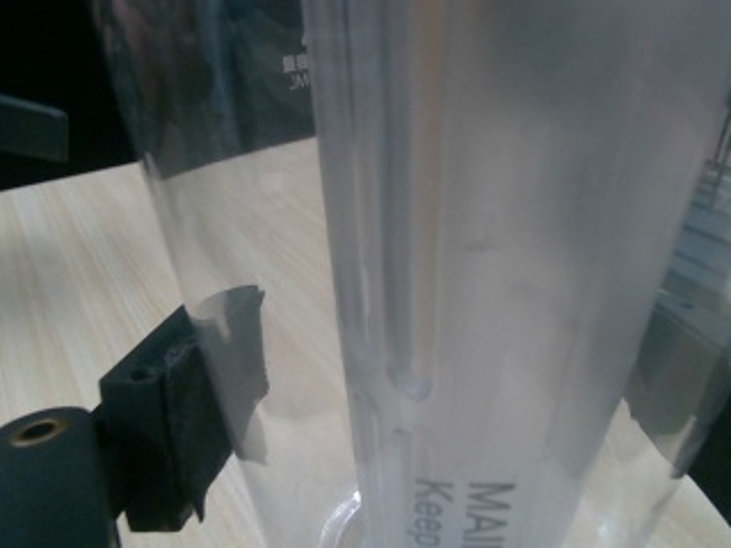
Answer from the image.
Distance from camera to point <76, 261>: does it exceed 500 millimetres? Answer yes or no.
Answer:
No
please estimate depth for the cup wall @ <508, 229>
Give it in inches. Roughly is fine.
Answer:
I'd estimate 2 inches.
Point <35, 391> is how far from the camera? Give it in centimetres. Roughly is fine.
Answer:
The camera is 20 centimetres from point <35, 391>.
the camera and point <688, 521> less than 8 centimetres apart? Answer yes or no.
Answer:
No
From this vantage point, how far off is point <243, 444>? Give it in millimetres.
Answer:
I'd say 77 millimetres.
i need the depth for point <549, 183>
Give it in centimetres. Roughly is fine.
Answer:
5 centimetres.
